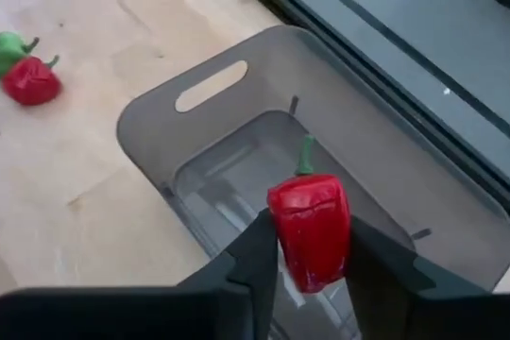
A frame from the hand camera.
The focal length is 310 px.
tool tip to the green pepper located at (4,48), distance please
Distance from the claw tips to the green pepper located at (4,48) is estimated at 28.1 centimeters.
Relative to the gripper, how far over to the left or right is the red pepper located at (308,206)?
With respect to the gripper tips, the lateral displacement of the red pepper located at (308,206) is 0.3 centimeters left.
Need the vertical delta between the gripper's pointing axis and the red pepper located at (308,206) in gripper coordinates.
Aligning the fingers with the red pepper located at (308,206), as seen in the wrist camera, takes a vertical move of 1.5 centimeters up.
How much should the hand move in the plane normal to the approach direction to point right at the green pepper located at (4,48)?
The in-plane displacement from the gripper axis to the green pepper located at (4,48) amounts to 22.6 centimeters left and 6.2 centimeters up.
